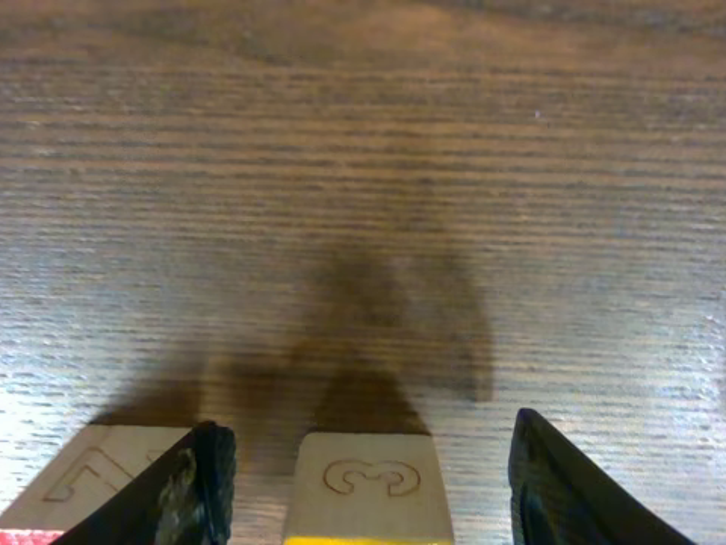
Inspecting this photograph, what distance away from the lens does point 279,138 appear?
93 millimetres

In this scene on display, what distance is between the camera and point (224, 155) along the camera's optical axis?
9.4cm

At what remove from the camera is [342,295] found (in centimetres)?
10.1

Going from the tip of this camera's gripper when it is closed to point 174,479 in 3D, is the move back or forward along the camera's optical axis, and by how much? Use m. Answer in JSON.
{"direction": "back", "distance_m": 0.025}

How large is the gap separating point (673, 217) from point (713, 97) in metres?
0.022

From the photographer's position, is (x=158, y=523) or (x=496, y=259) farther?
(x=496, y=259)

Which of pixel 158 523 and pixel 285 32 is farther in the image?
pixel 285 32

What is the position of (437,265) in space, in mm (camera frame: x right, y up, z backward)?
(15, 1, -99)

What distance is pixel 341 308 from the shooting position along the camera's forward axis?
0.102m

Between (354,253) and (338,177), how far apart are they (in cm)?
1.5

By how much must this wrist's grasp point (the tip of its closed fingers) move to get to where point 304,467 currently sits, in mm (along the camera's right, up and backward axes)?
(-9, -6, -4)

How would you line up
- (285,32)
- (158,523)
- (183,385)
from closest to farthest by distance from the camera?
(158,523), (285,32), (183,385)

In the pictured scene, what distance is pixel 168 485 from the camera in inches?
2.69

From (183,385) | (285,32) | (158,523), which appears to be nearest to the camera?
(158,523)

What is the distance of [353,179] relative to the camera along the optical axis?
0.095 meters

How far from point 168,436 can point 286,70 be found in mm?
80

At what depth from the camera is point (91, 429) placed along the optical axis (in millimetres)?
109

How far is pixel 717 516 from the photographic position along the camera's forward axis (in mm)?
115

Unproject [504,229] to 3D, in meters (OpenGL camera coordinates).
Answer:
(0.028, 0.008, -0.097)

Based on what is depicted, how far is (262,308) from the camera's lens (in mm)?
103

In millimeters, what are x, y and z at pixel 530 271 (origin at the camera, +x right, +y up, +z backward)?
(33, 0, -99)

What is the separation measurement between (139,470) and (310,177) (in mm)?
67

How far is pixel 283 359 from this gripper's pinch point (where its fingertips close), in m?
0.024

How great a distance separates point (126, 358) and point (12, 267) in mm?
30

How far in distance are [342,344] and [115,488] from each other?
5.1cm

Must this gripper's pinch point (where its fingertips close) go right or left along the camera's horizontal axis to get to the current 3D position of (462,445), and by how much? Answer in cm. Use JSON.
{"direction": "right", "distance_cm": 2.5}

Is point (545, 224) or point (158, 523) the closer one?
point (158, 523)
